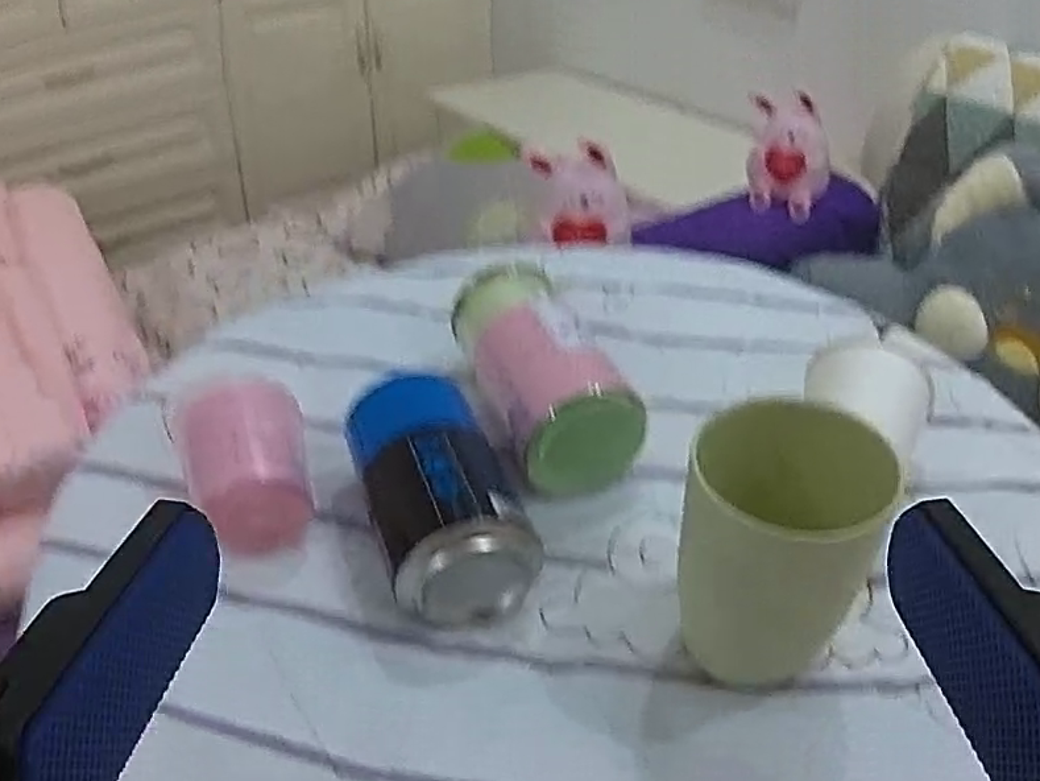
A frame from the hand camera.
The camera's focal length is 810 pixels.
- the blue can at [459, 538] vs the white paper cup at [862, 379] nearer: blue can
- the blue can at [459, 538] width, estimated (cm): 6.1
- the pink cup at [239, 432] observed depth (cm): 35.4
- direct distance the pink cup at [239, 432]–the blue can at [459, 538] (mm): 123
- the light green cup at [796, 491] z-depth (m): 0.314
